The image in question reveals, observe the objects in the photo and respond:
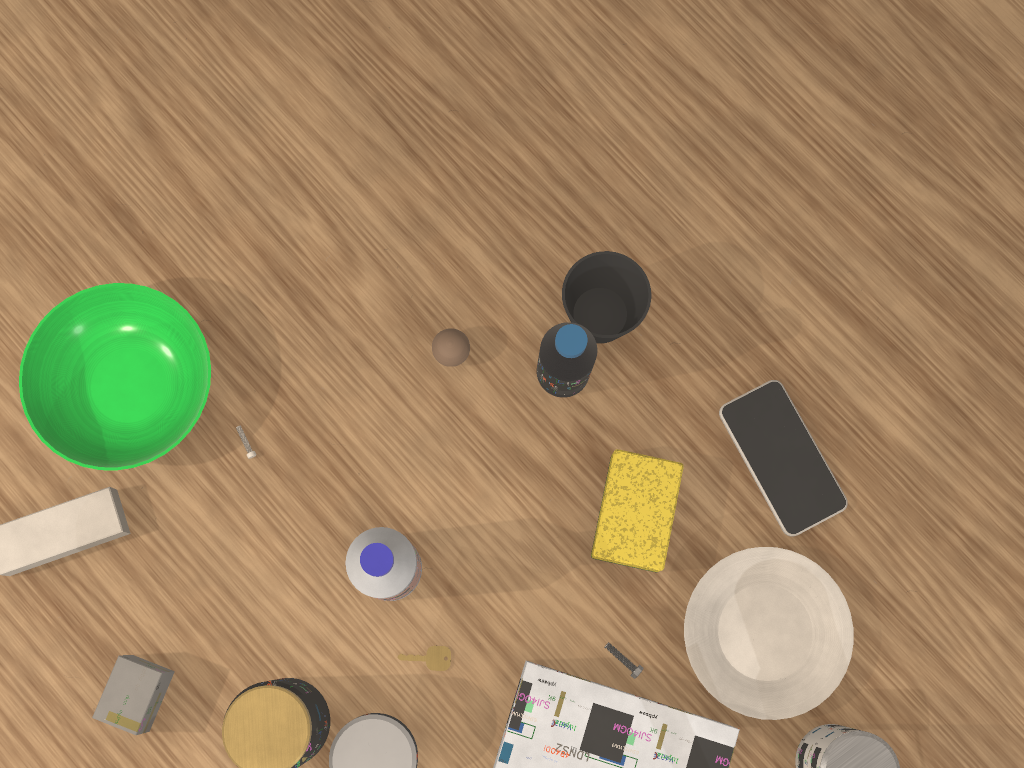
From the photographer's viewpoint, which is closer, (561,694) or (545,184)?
(561,694)

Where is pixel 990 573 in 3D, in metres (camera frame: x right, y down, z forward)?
(0.489, 0.194, 1.361)

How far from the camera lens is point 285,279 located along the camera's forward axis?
4.620 ft

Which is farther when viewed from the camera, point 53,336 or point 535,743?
point 53,336

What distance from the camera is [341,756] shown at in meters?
1.284

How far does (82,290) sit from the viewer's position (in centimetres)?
134.6

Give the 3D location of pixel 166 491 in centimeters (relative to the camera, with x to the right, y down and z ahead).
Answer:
(-35.4, 11.0, 136.4)

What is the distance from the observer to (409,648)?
133.8 cm

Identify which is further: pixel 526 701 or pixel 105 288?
pixel 105 288

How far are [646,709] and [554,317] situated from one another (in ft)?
1.354

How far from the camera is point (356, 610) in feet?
4.411

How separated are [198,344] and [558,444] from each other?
382 millimetres

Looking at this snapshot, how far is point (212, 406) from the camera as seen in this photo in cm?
138.1

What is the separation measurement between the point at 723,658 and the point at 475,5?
0.750m

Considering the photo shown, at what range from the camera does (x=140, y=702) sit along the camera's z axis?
1.274 m

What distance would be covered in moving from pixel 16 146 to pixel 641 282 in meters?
0.687

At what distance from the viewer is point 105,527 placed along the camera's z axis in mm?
1327

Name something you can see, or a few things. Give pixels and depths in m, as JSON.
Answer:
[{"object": "bottle", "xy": [383, 564], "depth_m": 1.198}, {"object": "plate", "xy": [768, 633], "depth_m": 1.342}]
